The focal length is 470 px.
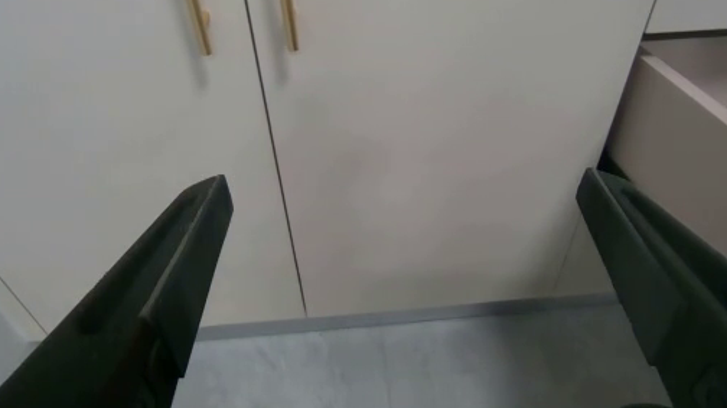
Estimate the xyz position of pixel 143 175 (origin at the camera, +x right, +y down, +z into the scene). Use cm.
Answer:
(-23.6, -3.1, 50.6)

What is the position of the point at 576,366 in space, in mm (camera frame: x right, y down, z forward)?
(341, 261, 739)

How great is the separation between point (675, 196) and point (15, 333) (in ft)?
2.75

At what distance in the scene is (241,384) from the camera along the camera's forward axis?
2.397 feet

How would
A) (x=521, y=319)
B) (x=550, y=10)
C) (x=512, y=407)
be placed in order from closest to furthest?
1. (x=550, y=10)
2. (x=512, y=407)
3. (x=521, y=319)

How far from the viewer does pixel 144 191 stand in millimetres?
519

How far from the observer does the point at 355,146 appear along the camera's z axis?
0.51m

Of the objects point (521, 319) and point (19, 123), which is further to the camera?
point (521, 319)

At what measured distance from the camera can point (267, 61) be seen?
44.0 centimetres

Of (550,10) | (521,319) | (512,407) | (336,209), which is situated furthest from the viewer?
(521,319)

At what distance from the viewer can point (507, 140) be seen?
0.54m

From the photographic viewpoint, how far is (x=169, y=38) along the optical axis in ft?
1.36

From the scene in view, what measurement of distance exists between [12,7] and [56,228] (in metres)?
0.25

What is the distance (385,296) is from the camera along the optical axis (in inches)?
27.24

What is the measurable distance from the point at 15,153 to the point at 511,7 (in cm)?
50.5

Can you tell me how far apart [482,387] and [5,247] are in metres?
0.67

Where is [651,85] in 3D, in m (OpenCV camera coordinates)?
(0.300, -0.124, 0.482)

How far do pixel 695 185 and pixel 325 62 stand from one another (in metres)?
0.36

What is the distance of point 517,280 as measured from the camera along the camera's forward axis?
70.6 cm

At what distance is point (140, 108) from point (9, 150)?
14.4 cm

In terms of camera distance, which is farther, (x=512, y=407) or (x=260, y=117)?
(x=512, y=407)

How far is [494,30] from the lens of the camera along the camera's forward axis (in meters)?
0.45

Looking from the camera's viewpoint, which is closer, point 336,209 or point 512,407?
point 336,209
